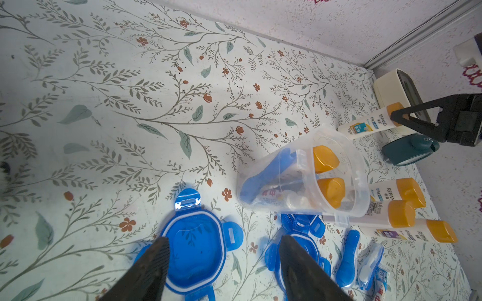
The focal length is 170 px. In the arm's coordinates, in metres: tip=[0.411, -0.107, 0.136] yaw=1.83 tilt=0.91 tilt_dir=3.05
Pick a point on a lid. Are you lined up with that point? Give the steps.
Lid: pixel (400, 208)
Where the gripper would land if lowered straight down: (186, 230)
Offset right in the image ≈ 0.261 m
Offset up in the image ≈ 0.022 m
Image right, in the arm's axes = (cos(yaw), sin(yaw)) = (cos(1.83), sin(1.83)) = (-0.256, 0.967)
Image up, in the arm's axes = (-sin(yaw), cos(yaw)) = (-0.967, -0.256)
Move = offset right × image right + offset up × image up = 0.261 × (-0.256, 0.967) + 0.022 × (-0.967, -0.256) = (-0.088, 0.247) m
Goal = tip + move = (0.411, -0.107) + (-0.088, 0.247) = (0.323, 0.140) m
Distance to move = √((-0.088)² + 0.247²) = 0.262 m
Lined up (within 0.02 m)? 0.262 ≥ 0.02, so no
